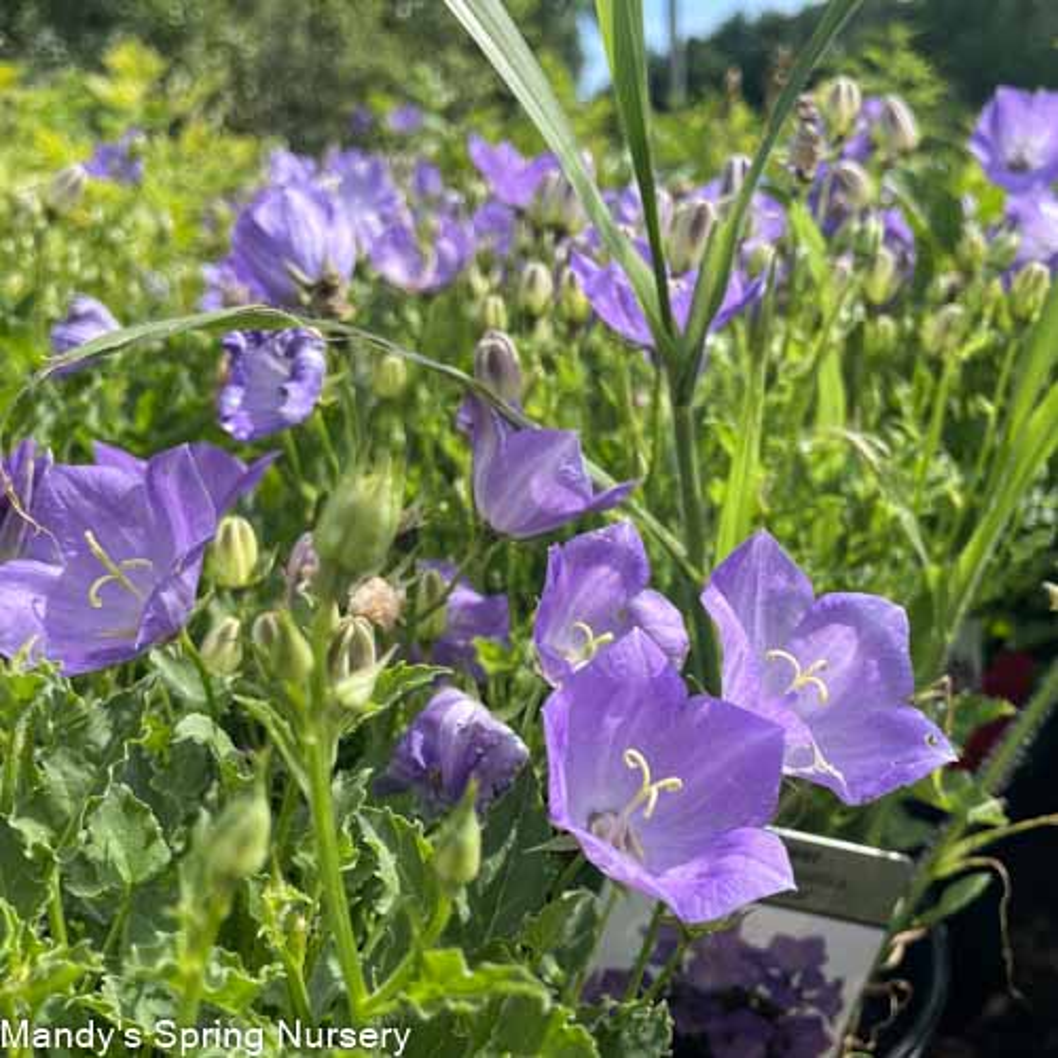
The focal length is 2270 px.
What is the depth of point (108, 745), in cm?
37.6
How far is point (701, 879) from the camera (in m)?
0.340
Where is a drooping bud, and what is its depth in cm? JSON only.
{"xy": [360, 519], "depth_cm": 29.9}
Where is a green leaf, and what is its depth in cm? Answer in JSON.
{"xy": [119, 845], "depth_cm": 35.1}
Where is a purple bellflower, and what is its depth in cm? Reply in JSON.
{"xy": [665, 783], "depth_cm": 35.3}
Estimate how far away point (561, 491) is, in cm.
41.4
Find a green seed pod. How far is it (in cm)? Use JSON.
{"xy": [233, 553], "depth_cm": 40.1}
